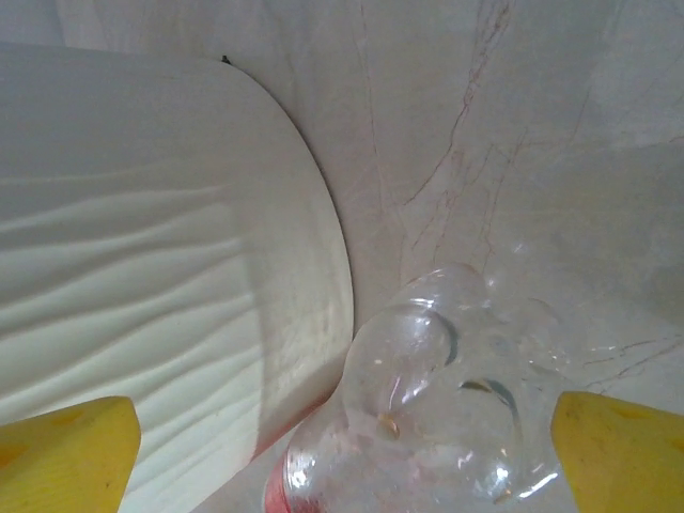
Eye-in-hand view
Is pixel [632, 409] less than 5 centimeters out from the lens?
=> No.
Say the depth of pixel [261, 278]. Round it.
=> 16 centimeters.
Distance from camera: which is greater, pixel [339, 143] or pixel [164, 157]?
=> Pixel [339, 143].
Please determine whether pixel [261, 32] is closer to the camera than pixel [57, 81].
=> No.
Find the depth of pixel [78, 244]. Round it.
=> 12 centimeters.
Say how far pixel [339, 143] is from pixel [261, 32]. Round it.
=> 7 centimeters.
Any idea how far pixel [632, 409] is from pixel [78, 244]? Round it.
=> 14 centimeters.
